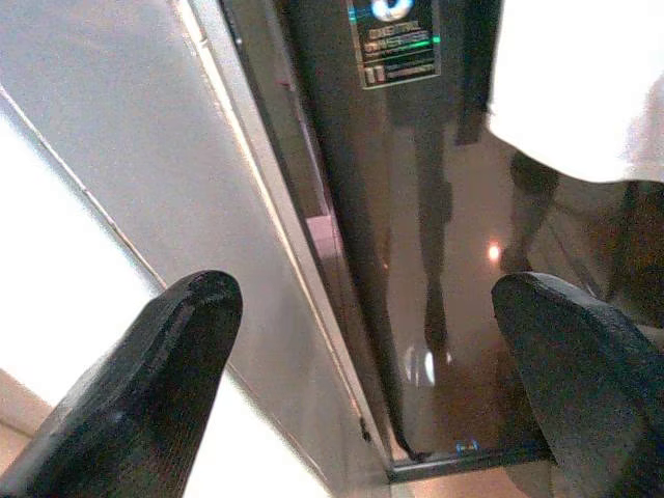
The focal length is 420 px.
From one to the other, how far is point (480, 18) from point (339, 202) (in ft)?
0.50

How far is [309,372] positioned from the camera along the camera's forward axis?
31.9 centimetres

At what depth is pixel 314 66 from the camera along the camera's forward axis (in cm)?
24.2

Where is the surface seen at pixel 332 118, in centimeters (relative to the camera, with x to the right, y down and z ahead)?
(-0.2, -8.2, 26.6)

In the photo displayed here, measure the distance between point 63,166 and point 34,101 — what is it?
1.6 centimetres

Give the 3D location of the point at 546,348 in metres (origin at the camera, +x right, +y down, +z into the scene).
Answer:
(0.041, 0.019, 0.081)

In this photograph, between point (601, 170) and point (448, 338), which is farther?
point (448, 338)

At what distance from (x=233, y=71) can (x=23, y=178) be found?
0.13 m

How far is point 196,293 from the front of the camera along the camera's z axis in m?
0.08

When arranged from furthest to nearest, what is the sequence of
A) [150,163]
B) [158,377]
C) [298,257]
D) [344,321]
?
[344,321] > [298,257] > [150,163] > [158,377]

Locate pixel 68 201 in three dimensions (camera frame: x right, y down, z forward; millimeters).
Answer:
(-68, -12, 108)

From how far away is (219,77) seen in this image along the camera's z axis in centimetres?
21.0

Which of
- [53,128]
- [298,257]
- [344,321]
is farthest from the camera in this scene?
[344,321]

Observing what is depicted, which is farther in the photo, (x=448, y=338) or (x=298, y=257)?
(x=448, y=338)

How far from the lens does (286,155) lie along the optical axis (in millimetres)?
277

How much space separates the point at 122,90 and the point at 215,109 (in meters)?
0.08

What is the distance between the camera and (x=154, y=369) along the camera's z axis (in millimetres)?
62

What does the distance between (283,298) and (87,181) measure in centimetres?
17.9

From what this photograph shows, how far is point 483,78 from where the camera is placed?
24.6 centimetres

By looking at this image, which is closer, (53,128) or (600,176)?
(53,128)

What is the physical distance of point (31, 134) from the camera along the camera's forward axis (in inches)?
3.88

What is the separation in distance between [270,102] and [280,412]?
181 mm

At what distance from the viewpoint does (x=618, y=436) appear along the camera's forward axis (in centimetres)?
6.2
